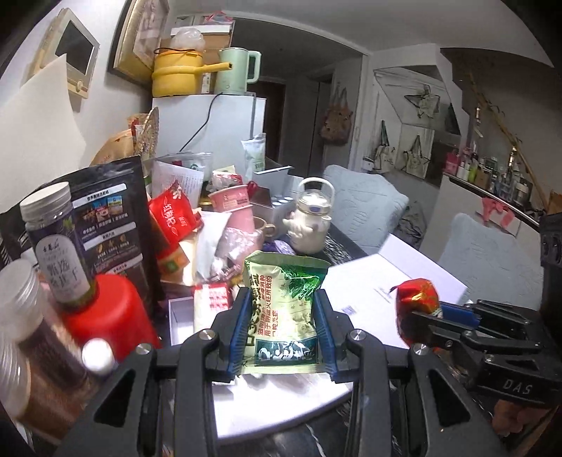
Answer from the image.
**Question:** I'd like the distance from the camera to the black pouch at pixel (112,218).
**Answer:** 0.215 m

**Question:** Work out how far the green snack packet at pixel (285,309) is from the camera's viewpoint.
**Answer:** 0.116 m

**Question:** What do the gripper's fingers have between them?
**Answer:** A shiny green packet

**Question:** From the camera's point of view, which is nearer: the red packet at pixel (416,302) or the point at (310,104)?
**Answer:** The red packet at pixel (416,302)

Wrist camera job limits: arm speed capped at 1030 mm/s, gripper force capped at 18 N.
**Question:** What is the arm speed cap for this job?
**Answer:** The arm speed is capped at 1030 mm/s.

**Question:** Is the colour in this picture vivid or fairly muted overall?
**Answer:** The walls and room look mostly grey and muted, though some of the objects on the table are brightly coloured.

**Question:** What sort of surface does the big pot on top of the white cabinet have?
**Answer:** It has a smooth, glossy, plain yellow surface.

